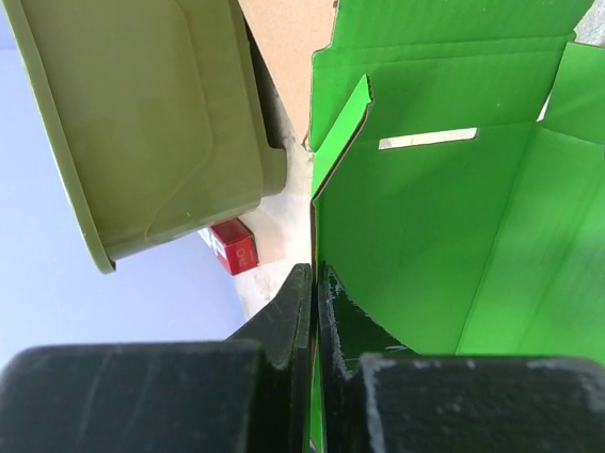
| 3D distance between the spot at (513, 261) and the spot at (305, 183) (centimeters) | 20.6 |
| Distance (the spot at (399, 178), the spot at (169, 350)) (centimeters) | 11.6 |
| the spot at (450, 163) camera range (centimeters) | 14.1 |
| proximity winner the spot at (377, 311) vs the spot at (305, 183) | spot at (377, 311) |
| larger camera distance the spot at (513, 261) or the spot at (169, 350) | spot at (513, 261) |
